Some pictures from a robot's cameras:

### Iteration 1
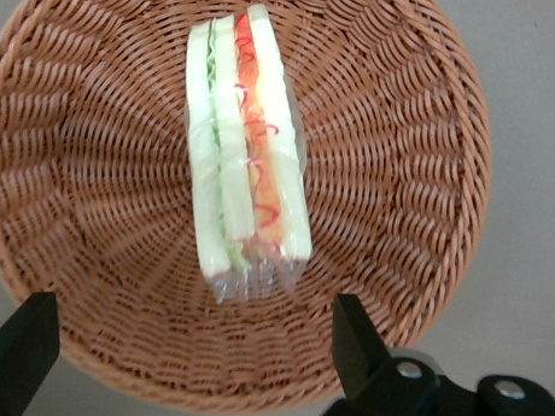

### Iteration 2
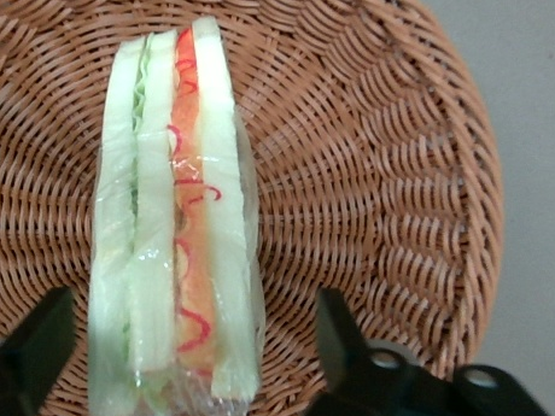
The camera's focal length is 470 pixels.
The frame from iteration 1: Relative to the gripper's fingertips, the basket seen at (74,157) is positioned 9 cm left, 2 cm up and 15 cm forward.
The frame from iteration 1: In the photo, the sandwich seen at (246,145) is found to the right of the gripper.
